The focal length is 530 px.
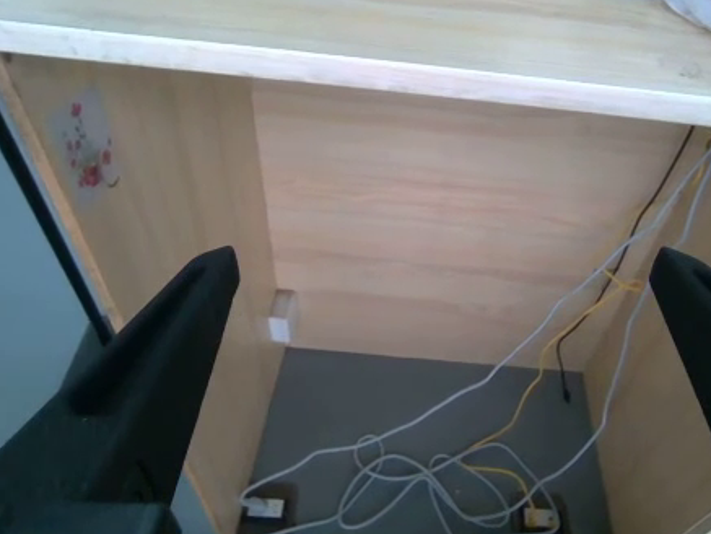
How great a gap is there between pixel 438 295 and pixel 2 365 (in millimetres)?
949

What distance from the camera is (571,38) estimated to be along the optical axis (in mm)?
344

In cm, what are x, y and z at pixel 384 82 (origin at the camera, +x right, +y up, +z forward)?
(1.7, 10.4, 30.6)

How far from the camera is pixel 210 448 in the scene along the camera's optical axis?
83.9 centimetres

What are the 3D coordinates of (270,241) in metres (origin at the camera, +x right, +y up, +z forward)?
(-0.166, 0.048, 1.098)

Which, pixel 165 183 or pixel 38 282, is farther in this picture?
pixel 38 282

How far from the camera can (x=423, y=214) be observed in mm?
1014

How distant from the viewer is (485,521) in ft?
3.467

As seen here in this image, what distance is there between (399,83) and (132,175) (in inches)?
13.44

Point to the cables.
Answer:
(441, 469)

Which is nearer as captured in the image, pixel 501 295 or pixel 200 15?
pixel 200 15

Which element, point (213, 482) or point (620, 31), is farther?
point (213, 482)

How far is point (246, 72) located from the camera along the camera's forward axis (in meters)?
0.315

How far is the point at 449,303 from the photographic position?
1173 millimetres

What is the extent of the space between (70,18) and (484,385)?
1117 millimetres

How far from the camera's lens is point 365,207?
40.06 inches

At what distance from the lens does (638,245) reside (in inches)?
38.38

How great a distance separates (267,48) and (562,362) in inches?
45.37
